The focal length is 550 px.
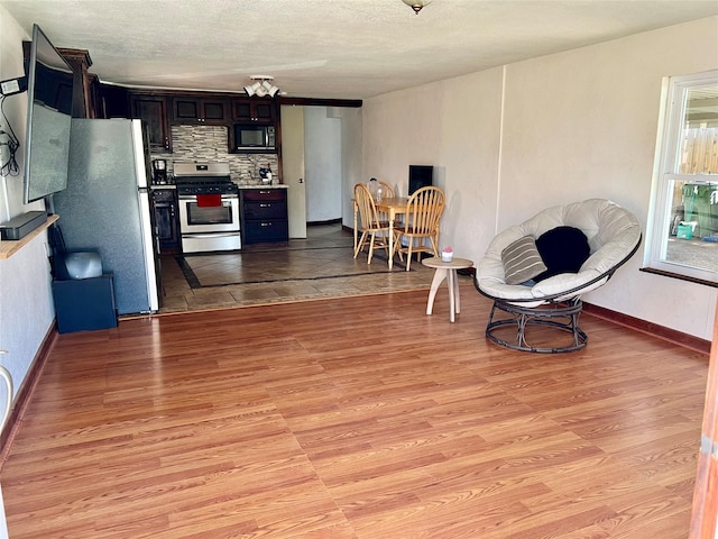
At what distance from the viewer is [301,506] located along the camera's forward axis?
209 cm

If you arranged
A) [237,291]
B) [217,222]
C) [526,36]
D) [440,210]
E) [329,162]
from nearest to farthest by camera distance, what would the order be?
1. [526,36]
2. [237,291]
3. [440,210]
4. [217,222]
5. [329,162]

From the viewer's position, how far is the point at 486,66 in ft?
17.6

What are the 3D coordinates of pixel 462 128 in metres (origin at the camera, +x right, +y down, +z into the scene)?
(1.15, -1.56, 6.04)

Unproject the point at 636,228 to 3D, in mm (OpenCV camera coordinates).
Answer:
(1857, -274, 3656)

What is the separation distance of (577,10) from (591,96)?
3.96 feet

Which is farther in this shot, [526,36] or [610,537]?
[526,36]

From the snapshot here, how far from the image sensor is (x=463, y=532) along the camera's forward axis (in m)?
1.95

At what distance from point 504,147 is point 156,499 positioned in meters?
4.47

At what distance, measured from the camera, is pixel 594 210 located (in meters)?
4.07

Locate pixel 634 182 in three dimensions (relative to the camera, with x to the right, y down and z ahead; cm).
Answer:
(206, -65, 410)

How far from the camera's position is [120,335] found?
13.4 feet

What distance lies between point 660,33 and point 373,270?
11.7 ft

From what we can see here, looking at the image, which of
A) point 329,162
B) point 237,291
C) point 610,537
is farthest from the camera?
point 329,162

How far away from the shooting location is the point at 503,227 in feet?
18.1

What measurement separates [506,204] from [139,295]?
3513mm

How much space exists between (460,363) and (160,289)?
287cm

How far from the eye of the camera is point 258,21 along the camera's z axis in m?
3.53

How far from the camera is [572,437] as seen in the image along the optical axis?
2609 mm

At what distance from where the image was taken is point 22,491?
217cm

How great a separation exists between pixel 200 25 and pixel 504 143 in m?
3.07

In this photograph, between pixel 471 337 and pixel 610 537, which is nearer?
pixel 610 537

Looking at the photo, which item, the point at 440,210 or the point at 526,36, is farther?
the point at 440,210
